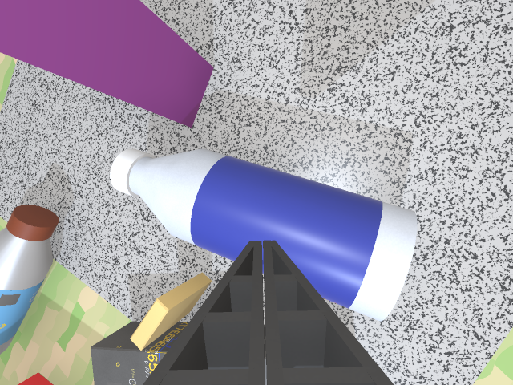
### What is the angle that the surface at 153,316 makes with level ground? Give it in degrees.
Approximately 0°.

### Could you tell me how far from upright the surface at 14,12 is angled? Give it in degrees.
Approximately 0°.

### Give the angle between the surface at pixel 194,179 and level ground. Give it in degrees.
Approximately 25°.

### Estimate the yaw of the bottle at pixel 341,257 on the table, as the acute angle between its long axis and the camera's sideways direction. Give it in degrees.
Approximately 17°.

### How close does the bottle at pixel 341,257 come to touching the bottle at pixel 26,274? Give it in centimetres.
Approximately 8 centimetres.

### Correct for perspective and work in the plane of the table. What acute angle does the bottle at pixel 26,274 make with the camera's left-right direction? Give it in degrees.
Approximately 56°.

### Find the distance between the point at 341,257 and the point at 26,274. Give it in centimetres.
Approximately 23 centimetres.

